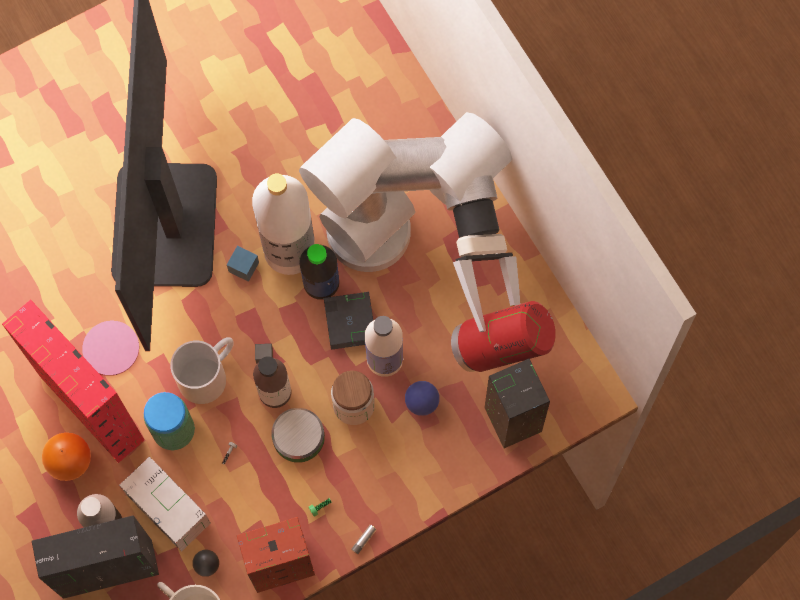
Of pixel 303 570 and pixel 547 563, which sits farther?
pixel 547 563

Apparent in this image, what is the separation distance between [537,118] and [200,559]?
0.876 m

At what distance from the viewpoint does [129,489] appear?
2.938 metres

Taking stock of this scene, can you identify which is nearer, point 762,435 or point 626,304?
point 626,304

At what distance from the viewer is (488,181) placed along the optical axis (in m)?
2.951

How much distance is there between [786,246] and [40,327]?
1823mm

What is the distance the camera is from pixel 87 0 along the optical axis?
4177mm

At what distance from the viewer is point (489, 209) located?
2949 mm

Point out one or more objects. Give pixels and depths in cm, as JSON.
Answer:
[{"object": "block", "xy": [242, 263], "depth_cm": 309.1}]

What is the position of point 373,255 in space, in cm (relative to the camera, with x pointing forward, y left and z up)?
(309.6, 4.4, 7.4)

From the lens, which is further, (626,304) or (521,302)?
(521,302)

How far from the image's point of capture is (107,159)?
3.191 metres

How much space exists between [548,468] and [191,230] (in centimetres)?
106.9

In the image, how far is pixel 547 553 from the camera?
378.7 centimetres

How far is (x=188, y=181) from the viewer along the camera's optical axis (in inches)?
124.66

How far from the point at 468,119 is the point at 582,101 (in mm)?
1181

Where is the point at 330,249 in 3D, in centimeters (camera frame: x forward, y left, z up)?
(302.3, 11.3, 8.2)

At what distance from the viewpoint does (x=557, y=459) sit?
3846 mm
